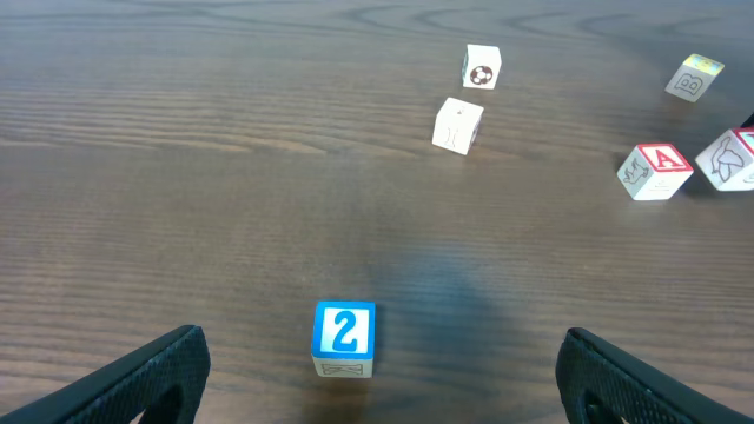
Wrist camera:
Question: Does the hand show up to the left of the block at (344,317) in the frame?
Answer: no

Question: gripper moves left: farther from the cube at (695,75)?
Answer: yes

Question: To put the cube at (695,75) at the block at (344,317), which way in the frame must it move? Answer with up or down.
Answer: down

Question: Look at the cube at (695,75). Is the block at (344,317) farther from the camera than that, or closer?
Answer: closer

